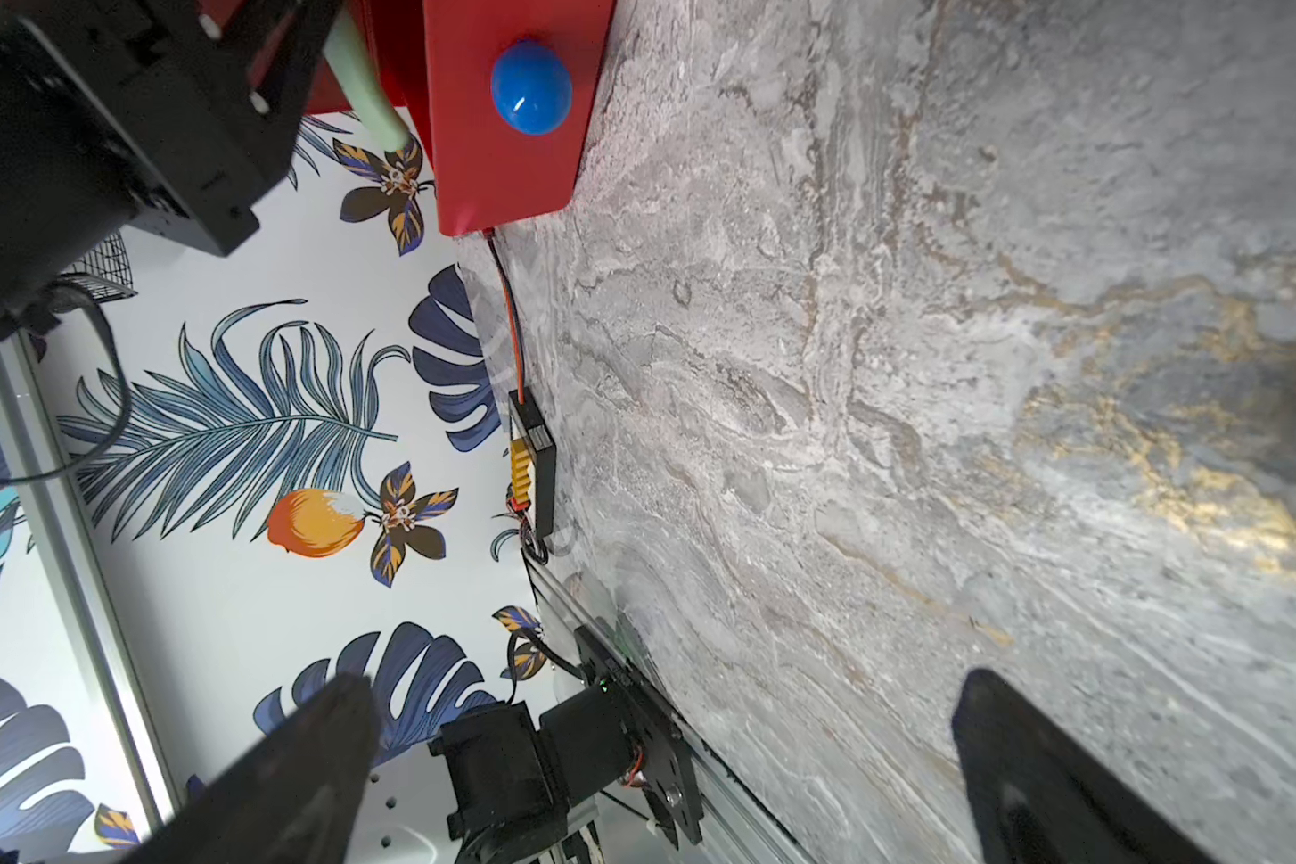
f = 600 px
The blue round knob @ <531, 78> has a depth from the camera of 0.20 metres.
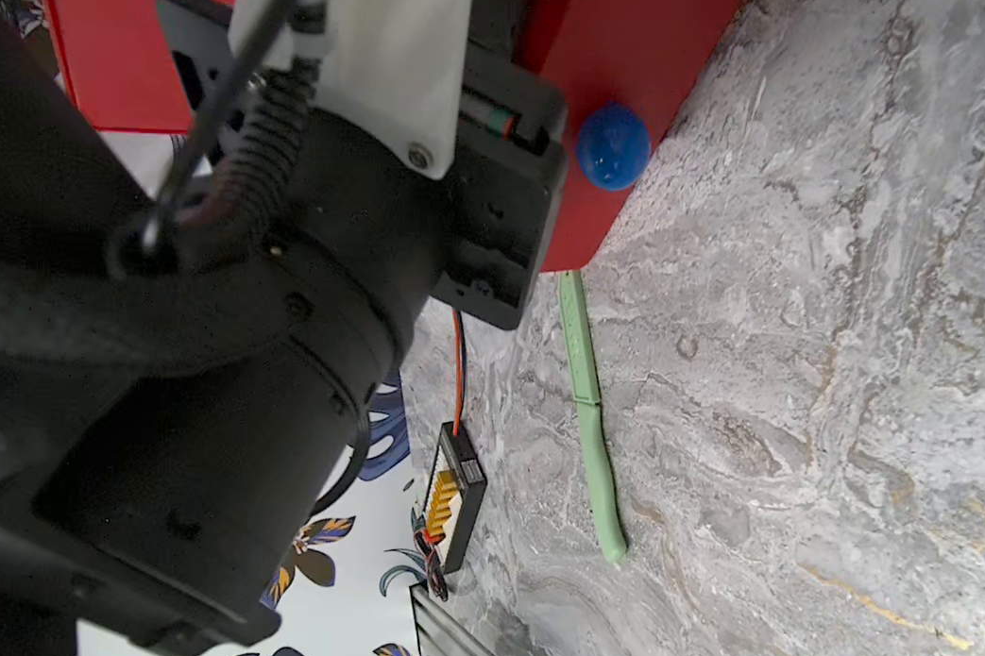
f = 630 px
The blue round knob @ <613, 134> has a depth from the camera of 0.25 metres.
